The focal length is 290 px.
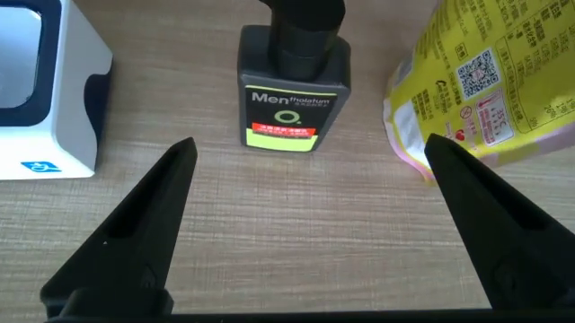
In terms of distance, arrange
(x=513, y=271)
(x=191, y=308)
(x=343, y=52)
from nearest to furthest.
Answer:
(x=513, y=271), (x=343, y=52), (x=191, y=308)

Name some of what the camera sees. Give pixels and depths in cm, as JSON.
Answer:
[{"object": "snack bag", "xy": [486, 90], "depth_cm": 17.3}, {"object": "bottle", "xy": [294, 99], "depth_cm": 16.4}]

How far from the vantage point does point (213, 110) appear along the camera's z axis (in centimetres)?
25.0

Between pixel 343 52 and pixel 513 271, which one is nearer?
pixel 513 271

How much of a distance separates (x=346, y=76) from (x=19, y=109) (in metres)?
0.19

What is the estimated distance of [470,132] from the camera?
7.26 inches

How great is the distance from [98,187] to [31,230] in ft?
0.16

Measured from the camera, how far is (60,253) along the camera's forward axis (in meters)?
0.20

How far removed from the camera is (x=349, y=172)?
251 mm

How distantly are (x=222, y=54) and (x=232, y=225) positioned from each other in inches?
6.14

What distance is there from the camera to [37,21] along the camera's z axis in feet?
0.59

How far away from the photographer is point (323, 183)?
245mm

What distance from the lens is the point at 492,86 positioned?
16.9 cm

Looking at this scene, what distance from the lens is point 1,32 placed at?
6.98 inches

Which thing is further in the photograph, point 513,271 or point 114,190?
point 114,190

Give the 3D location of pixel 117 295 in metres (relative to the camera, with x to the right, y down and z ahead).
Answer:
(-0.036, 0.029, 0.061)

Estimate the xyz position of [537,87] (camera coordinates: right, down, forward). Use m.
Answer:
(0.124, -0.035, 0.144)

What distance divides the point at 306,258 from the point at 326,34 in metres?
0.16
